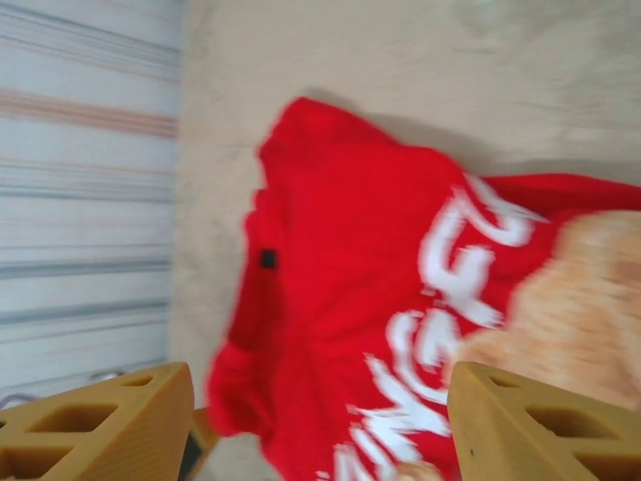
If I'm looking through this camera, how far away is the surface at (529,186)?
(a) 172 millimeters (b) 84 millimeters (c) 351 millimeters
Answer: (a) 172 millimeters
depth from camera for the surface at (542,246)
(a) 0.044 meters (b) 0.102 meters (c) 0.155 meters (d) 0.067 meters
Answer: (c) 0.155 meters
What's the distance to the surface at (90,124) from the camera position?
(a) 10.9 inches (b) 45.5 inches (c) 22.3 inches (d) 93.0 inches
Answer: (c) 22.3 inches
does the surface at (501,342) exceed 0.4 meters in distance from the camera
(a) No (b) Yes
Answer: (a) No
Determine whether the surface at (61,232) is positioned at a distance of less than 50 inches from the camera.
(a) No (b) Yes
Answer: (b) Yes
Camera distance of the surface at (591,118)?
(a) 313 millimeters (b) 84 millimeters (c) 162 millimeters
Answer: (c) 162 millimeters
